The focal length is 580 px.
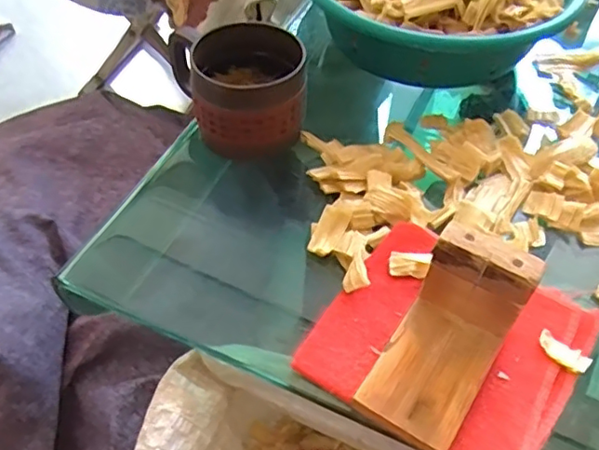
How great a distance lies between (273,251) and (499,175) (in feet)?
1.353

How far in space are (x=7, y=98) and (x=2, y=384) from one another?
93.6 centimetres

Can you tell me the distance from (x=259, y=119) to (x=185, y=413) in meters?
0.234

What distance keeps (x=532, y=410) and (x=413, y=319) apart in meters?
0.089

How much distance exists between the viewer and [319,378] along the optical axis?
0.372 meters

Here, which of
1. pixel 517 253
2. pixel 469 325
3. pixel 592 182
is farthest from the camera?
pixel 592 182

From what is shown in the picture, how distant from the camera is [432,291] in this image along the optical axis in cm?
37.4

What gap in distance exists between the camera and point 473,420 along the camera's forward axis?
356 mm

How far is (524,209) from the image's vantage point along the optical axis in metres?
0.475

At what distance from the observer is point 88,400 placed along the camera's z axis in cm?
63.5

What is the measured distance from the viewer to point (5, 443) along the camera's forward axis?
56.8cm

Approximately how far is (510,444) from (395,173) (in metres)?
0.225

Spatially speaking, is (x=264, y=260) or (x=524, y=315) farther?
(x=264, y=260)

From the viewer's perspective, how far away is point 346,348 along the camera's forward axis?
381mm

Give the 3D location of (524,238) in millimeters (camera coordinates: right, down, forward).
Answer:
(170, 11, 445)

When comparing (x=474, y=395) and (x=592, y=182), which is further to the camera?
(x=592, y=182)

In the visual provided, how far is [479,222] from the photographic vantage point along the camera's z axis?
0.452 m

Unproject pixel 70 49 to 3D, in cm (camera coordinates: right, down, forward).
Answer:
(-53.5, -40.8, 135.9)

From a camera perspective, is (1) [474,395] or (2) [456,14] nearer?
(1) [474,395]

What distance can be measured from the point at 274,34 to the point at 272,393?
0.306 meters

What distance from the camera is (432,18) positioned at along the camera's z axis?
0.518 metres

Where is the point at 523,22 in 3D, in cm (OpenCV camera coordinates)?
(19.5, -17.5, 51.7)

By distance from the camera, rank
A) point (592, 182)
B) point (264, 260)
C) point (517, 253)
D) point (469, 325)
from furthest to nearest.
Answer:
1. point (264, 260)
2. point (592, 182)
3. point (469, 325)
4. point (517, 253)
